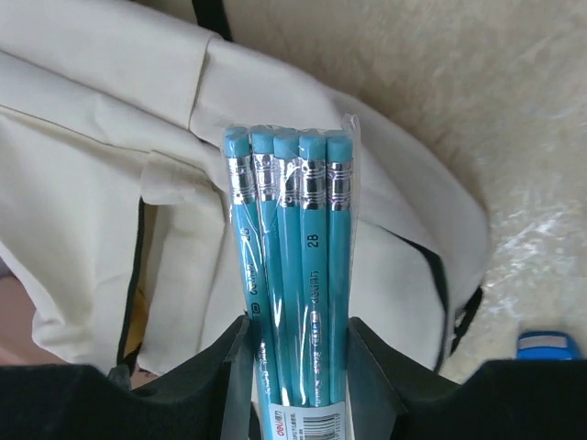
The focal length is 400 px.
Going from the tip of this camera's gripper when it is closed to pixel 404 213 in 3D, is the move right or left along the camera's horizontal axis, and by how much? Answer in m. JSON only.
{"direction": "right", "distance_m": 0.052}

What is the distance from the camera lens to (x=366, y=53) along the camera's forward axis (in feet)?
0.783

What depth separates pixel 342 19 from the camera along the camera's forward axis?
0.235 metres

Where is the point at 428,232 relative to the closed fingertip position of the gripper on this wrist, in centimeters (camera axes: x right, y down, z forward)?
(6.6, -3.2, 5.3)

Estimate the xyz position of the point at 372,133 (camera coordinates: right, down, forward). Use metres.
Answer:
(0.040, -0.043, 0.198)

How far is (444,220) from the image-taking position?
8.87 inches

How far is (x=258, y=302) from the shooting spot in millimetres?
127

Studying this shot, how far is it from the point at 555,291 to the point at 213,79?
25.6 centimetres

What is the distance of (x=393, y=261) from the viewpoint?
213 mm

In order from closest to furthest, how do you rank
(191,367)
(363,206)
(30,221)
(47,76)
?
(191,367) < (363,206) < (47,76) < (30,221)

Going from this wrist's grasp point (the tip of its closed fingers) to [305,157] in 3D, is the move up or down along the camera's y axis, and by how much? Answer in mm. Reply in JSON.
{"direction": "up", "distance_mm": 54}

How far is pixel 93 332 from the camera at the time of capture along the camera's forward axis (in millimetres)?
291

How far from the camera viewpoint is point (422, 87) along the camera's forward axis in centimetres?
23.4

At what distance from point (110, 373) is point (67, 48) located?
8.14 inches

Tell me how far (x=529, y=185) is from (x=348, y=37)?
14.1cm

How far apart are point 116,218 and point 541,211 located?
0.850 feet

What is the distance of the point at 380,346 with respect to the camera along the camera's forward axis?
10.4 centimetres

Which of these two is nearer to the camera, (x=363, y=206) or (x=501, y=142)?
(x=363, y=206)

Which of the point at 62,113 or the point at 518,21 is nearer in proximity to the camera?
the point at 518,21

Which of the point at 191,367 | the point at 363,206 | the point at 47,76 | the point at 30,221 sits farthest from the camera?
the point at 30,221

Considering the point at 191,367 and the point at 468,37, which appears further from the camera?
the point at 468,37

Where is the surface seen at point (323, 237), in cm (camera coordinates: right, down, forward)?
(0.9, 0.5, 11.3)

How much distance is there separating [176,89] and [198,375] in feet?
0.556

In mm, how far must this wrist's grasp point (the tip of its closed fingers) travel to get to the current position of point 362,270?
100

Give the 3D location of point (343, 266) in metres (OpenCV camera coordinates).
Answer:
(0.015, 0.014, 0.119)

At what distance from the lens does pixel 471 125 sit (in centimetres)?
23.1

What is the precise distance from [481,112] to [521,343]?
0.173 m
